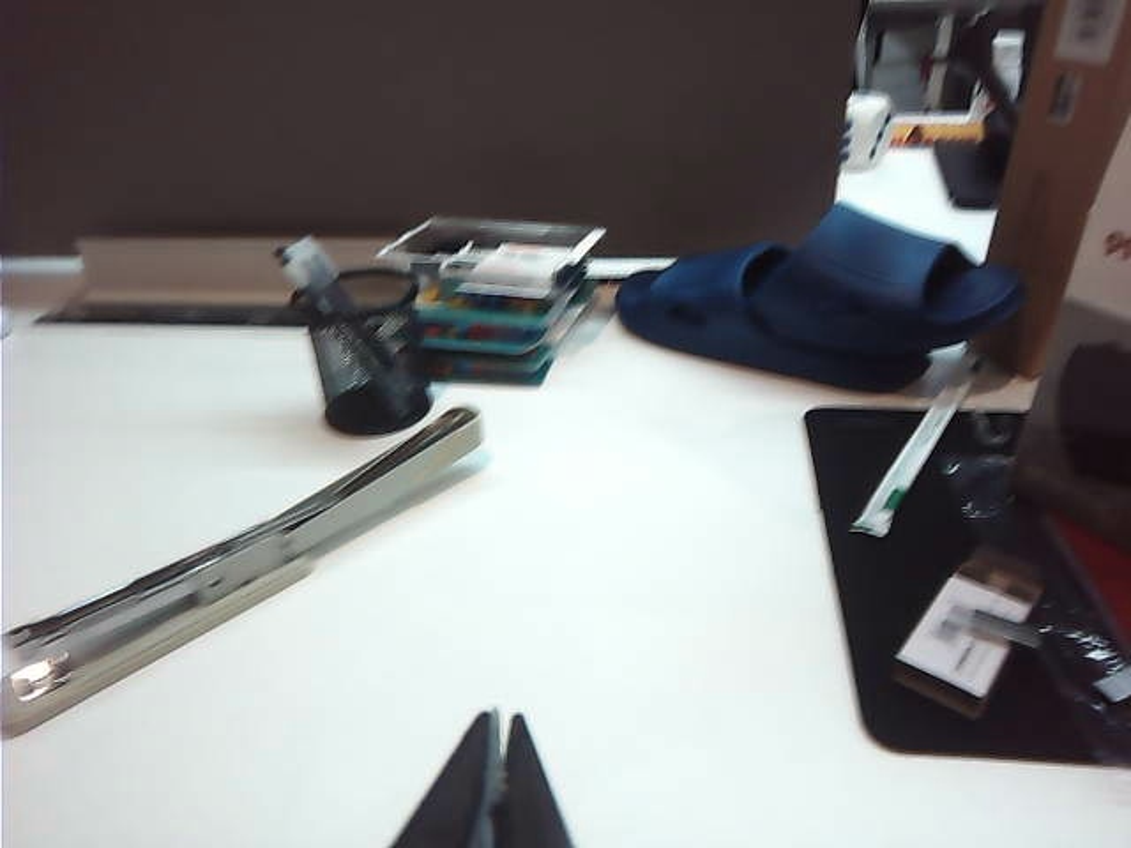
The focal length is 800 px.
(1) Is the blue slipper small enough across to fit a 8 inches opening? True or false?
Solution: True.
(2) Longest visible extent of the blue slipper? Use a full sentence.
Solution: Physically, the blue slipper is about 5.6 inches in length.
